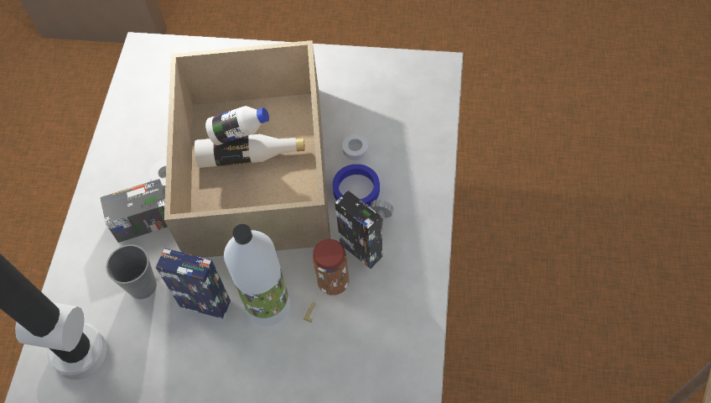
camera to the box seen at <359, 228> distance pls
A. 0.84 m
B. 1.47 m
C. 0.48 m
B.
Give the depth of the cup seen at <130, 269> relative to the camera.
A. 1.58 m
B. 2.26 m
A.
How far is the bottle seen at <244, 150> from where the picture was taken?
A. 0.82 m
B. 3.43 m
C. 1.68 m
C.
